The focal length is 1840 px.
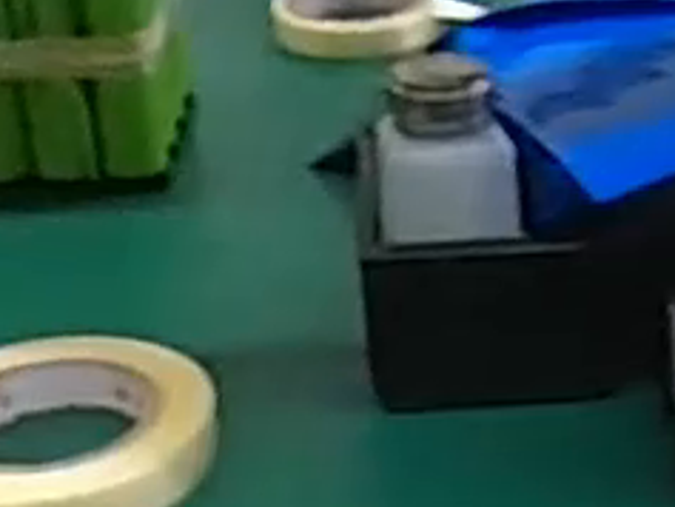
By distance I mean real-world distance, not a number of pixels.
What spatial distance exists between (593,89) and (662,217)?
0.10m

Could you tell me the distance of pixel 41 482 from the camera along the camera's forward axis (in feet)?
2.26

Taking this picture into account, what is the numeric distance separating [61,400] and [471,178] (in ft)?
0.61

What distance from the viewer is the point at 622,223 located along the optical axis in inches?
27.52

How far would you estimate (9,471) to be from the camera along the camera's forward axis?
0.69 meters

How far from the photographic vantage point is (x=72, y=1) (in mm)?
897

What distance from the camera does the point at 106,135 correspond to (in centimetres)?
91.7

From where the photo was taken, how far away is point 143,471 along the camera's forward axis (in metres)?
0.69

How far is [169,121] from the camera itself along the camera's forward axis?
0.95 m

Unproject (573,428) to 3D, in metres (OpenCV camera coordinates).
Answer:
(0.094, 0.070, 0.731)

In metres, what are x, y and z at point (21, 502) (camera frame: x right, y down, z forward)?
(-0.112, 0.089, 0.685)

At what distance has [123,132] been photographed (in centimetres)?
91.7

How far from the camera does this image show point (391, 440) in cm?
75.1

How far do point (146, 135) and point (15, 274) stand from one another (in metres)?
0.12

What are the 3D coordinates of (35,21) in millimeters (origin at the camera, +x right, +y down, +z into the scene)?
(-141, -109, 901)
